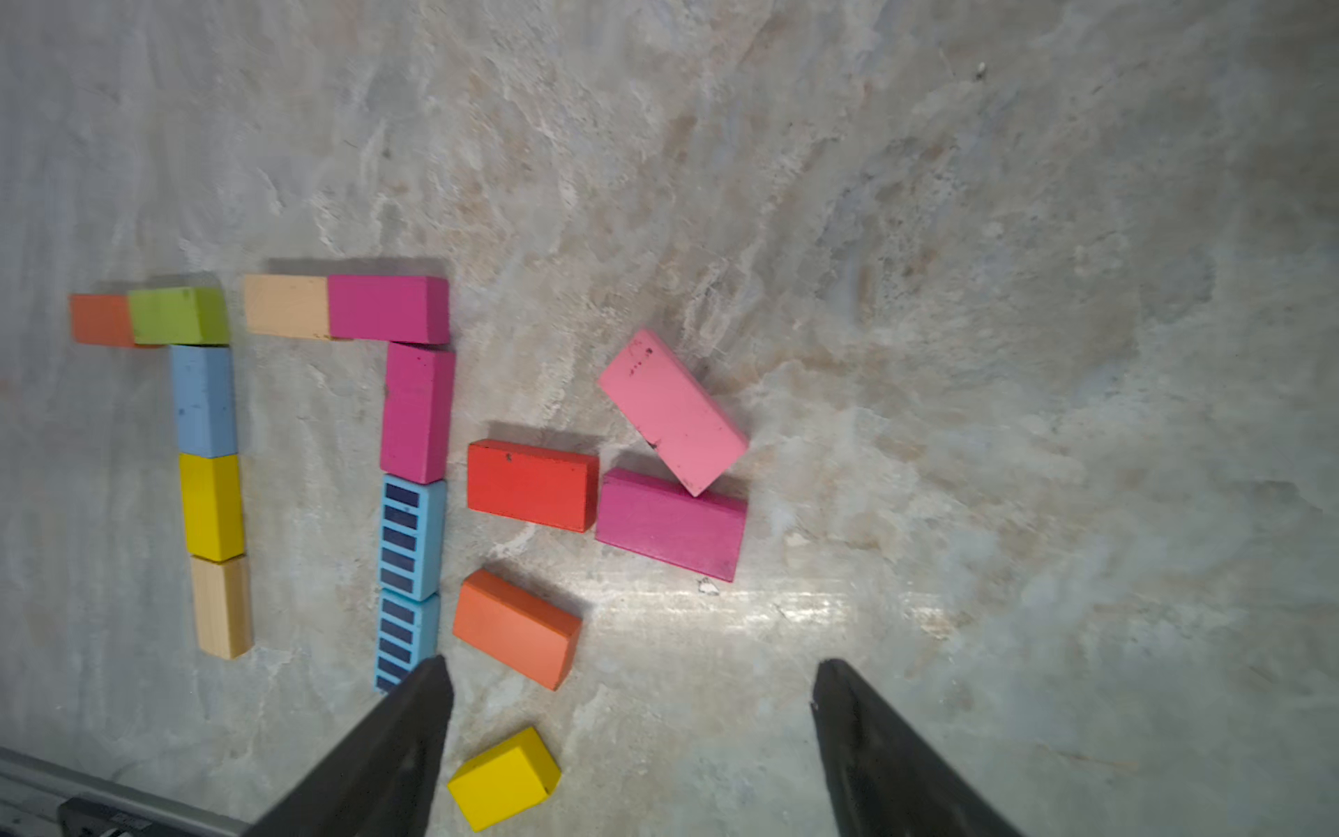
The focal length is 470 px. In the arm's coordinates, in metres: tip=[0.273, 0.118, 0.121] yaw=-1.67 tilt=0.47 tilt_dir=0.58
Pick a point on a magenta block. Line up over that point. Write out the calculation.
Magenta block: at (418, 412)
Where the gripper would land: (718, 531)
Offset right in the image ≈ -0.144 m
Offset up in the image ≈ 0.039 m
Image right, in the arm's axes = (cos(yaw), sin(yaw)) = (cos(-1.67), sin(-1.67)) = (-0.099, -0.995)
Image up, in the arm's axes = (-sin(yaw), cos(yaw)) = (0.995, -0.099)
Move = offset right × image right + offset up × image up = -0.144 × (-0.099, -0.995) + 0.039 × (0.995, -0.099) = (0.053, 0.139) m
Target = tip + move = (0.273, 0.118) + (0.053, 0.139) = (0.326, 0.257) m
Distance to move = √(0.053² + 0.139²) = 0.149 m
Lined up before moving (within 0.02 m)? 0.149 ≥ 0.02, so no
